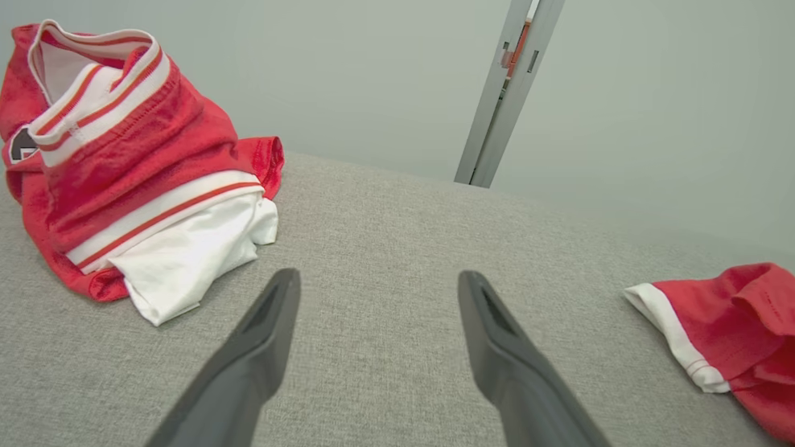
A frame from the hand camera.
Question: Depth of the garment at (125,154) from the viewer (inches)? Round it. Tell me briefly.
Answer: In this image, the depth of the garment at (125,154) is roughly 8 in.

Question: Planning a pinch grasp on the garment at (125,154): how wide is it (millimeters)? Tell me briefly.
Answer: The garment at (125,154) is approximately 134 mm in width.

